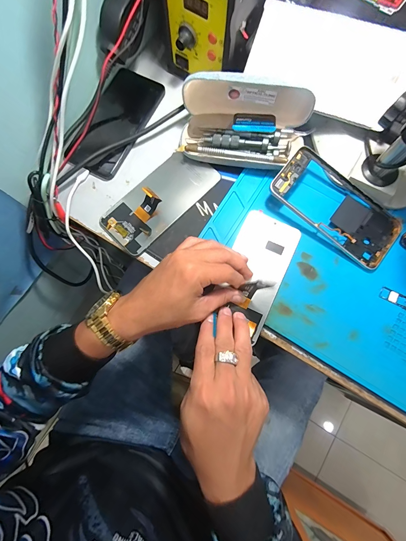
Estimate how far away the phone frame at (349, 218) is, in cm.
33.3
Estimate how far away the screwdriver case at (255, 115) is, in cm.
33.3
